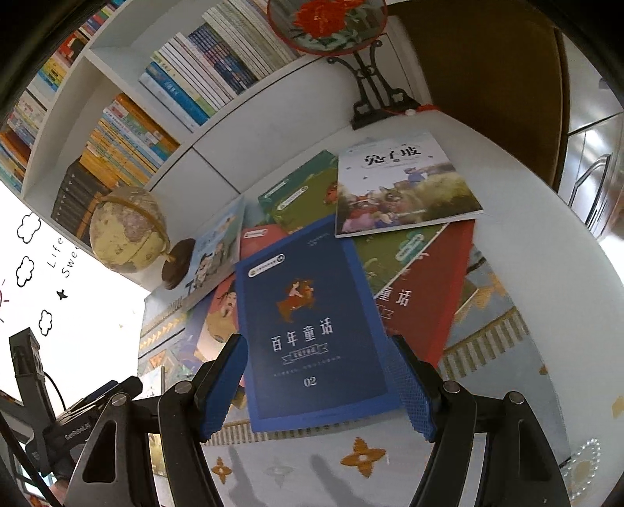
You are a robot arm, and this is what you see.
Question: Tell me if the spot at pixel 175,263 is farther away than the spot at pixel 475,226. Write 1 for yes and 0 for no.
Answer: 1

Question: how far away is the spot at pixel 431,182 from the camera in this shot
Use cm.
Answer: Roughly 25.8 centimeters.

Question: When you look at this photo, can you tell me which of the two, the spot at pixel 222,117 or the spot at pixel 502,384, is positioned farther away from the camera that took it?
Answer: The spot at pixel 222,117.

